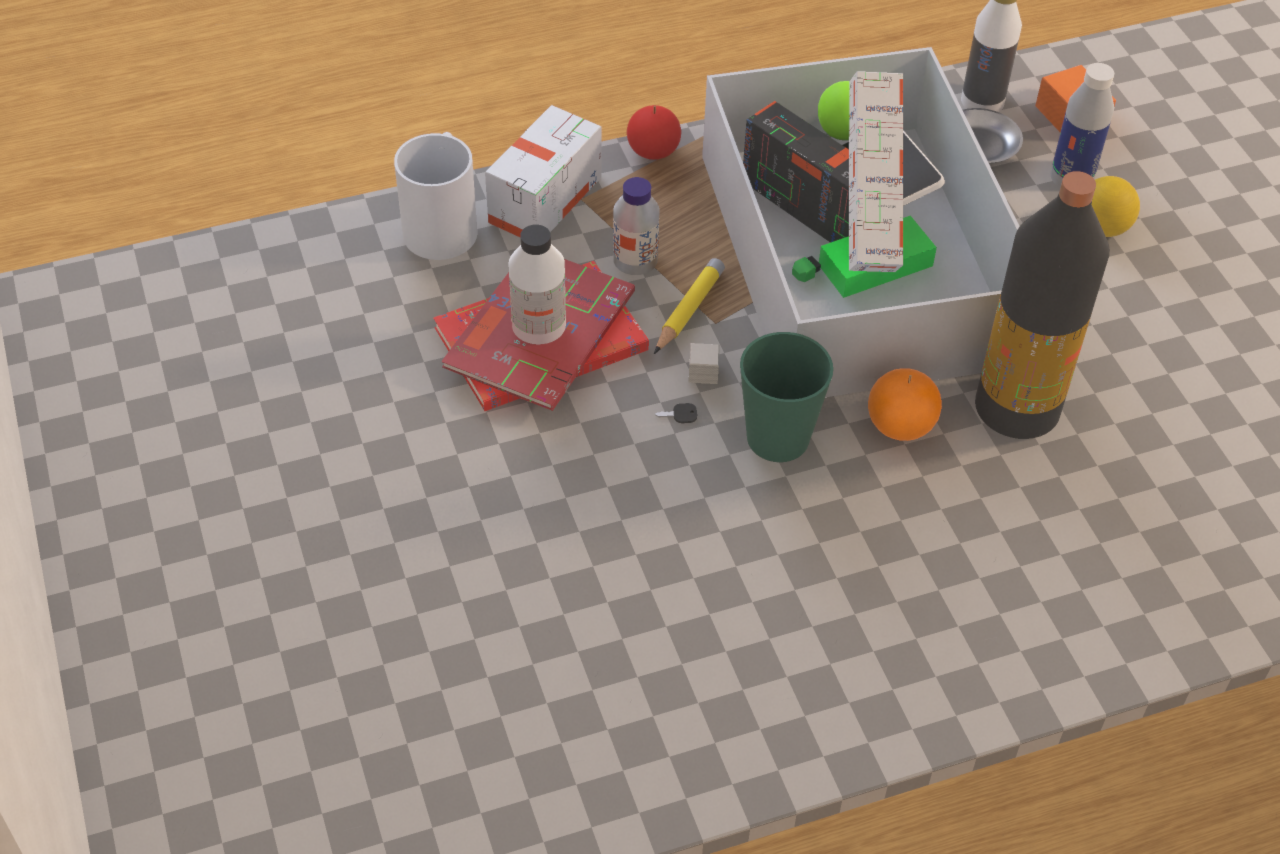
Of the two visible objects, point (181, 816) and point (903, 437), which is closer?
point (181, 816)

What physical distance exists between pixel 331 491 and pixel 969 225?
75.6 cm

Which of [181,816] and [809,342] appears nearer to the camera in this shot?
[181,816]

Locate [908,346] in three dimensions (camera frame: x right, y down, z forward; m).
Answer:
(0.272, -0.081, 1.842)

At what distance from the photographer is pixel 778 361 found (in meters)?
1.808

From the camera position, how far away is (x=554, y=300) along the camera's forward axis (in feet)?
6.041

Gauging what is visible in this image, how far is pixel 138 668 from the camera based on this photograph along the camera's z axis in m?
1.657

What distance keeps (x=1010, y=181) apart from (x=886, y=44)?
1646mm

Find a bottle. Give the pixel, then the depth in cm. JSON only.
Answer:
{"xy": [1085, 125], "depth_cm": 200.6}

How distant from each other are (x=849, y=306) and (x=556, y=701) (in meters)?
0.574

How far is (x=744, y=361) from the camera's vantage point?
1.768 m

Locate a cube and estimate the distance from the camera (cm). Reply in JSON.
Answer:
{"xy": [704, 363], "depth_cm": 186.4}

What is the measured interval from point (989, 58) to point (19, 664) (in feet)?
4.182

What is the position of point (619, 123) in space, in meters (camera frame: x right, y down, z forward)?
(-0.039, -0.583, 3.495)

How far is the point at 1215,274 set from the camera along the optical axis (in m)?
2.000

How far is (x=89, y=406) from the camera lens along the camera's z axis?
6.079ft

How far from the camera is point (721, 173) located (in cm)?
201.7

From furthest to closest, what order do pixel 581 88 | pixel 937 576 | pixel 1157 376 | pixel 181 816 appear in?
pixel 581 88 → pixel 1157 376 → pixel 937 576 → pixel 181 816

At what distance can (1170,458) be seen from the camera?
1.834 m
